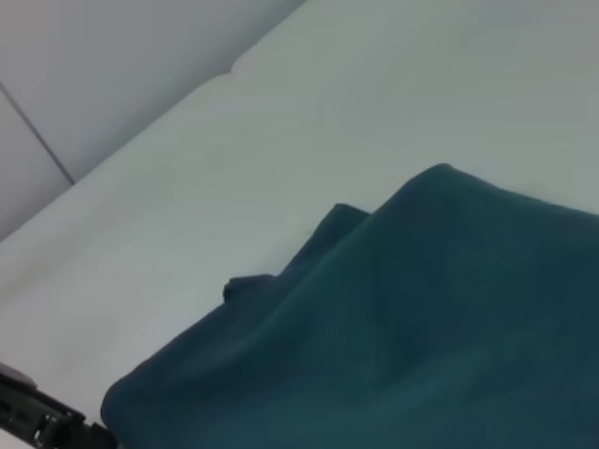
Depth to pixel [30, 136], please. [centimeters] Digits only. 92.9
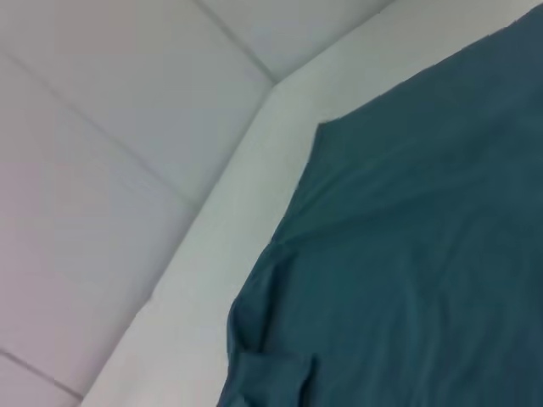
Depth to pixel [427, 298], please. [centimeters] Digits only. 37.8
